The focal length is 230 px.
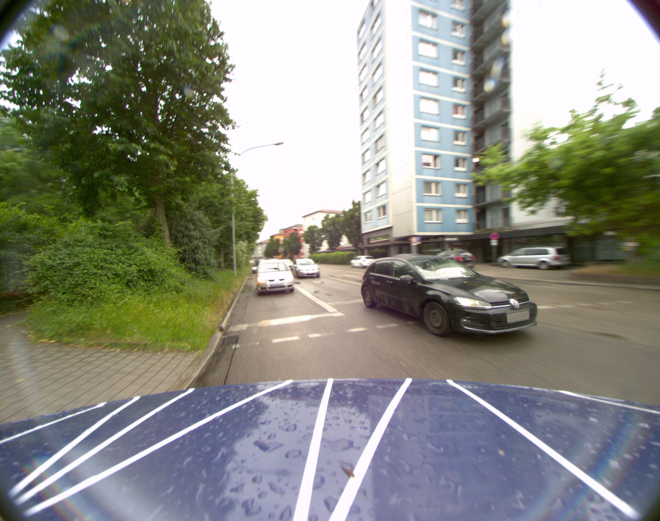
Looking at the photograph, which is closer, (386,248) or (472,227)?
(472,227)

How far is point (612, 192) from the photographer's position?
10109 mm

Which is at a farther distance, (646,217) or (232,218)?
(232,218)

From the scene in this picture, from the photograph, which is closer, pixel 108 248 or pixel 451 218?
pixel 108 248

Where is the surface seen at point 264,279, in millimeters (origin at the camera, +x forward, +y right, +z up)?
(10040, -2878, -698)

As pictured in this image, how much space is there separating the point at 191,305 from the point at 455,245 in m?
28.5

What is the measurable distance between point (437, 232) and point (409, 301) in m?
21.2

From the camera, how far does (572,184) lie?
9897 mm

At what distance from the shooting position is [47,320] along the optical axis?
437 cm

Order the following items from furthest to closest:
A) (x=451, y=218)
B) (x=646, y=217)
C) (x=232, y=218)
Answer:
(x=451, y=218) > (x=232, y=218) > (x=646, y=217)

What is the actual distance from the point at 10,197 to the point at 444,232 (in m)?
34.9

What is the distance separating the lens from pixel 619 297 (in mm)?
7643

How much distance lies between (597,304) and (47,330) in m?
13.0

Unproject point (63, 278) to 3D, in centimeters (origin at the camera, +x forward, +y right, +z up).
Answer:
(475, -549, -31)

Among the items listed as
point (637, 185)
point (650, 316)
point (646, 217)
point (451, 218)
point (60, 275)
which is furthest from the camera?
point (451, 218)

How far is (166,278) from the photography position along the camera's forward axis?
6.10 m

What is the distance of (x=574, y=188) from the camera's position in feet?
38.1

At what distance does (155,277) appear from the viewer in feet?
19.2

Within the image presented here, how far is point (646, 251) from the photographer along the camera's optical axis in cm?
996

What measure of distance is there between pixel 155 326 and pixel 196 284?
16.0ft

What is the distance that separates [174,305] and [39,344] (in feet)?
7.23

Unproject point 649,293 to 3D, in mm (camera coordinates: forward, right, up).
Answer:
(8616, 11825, -1127)

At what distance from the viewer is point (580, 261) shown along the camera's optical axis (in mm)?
21774
